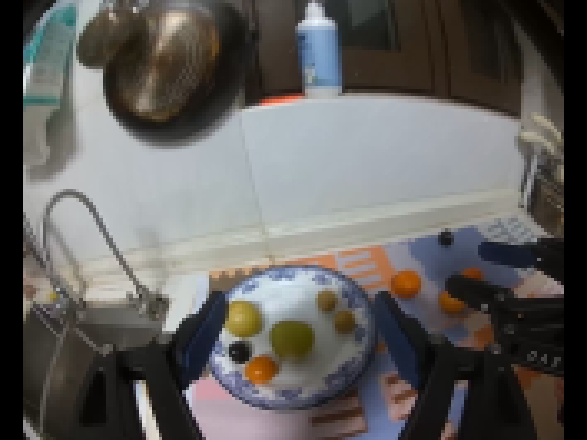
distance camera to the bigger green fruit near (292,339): 204 mm
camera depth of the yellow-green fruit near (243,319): 235 mm
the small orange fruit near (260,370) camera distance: 190 mm
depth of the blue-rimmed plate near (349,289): 287 mm
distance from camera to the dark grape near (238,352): 215 mm
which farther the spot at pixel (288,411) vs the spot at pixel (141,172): the spot at pixel (141,172)
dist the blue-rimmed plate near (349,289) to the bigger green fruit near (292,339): 116 mm
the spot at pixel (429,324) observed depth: 225 mm
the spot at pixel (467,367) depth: 47 mm
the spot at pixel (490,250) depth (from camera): 131 mm
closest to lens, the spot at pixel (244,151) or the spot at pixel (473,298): the spot at pixel (473,298)
